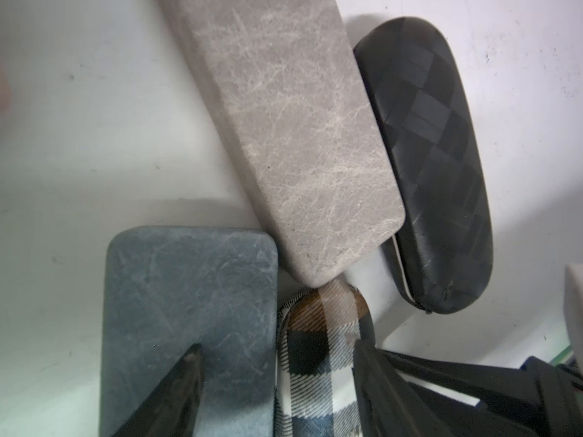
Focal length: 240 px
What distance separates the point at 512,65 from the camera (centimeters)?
18.9 cm
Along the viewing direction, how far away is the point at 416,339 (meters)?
0.168 m
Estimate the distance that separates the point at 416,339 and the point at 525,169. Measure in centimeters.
16.0 cm
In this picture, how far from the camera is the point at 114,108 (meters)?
0.097 m
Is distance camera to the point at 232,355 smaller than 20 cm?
Yes
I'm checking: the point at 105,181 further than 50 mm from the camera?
Yes
